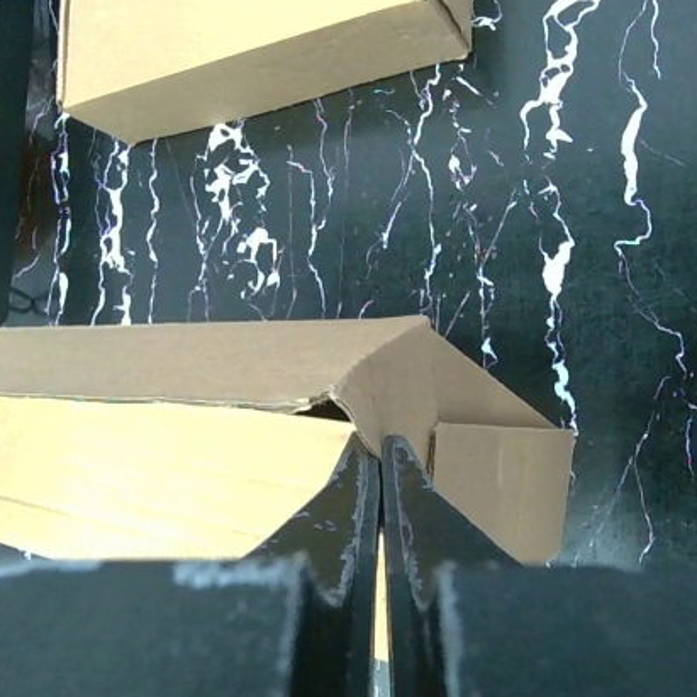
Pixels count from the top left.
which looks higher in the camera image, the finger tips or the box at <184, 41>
The box at <184, 41> is higher in the camera image.
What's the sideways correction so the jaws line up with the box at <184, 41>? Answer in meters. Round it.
Probably 0.12 m to the left.
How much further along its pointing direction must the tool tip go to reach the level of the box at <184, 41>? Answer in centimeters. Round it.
31 cm.
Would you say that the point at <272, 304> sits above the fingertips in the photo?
Yes.
